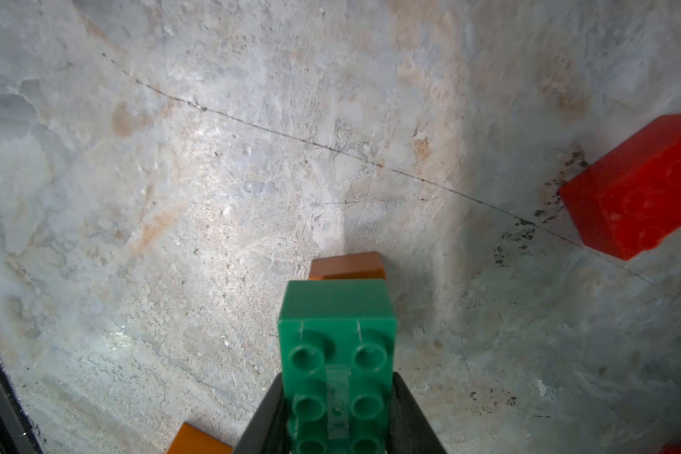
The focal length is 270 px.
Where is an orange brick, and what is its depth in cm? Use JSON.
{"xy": [359, 265], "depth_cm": 11.3}
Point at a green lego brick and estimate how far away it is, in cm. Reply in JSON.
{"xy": [338, 317], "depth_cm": 7.2}
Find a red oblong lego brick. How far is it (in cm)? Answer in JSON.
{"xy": [642, 192], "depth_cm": 10.3}
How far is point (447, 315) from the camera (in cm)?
13.6
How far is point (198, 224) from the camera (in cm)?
12.1
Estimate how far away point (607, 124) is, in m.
0.114
